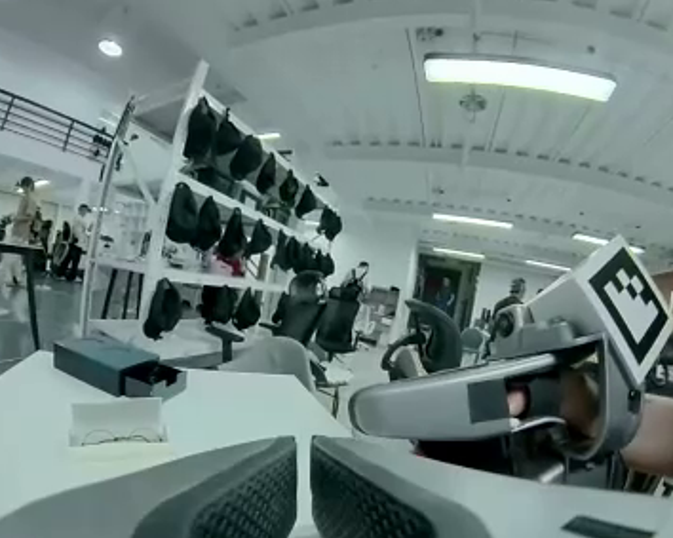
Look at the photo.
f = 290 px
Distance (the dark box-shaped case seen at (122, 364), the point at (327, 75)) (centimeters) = 263
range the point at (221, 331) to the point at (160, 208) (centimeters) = 74
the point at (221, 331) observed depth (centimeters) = 147
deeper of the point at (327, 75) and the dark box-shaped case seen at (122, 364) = point at (327, 75)
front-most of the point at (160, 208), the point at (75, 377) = point at (75, 377)
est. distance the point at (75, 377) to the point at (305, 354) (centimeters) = 98
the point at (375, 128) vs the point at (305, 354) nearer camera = point at (305, 354)
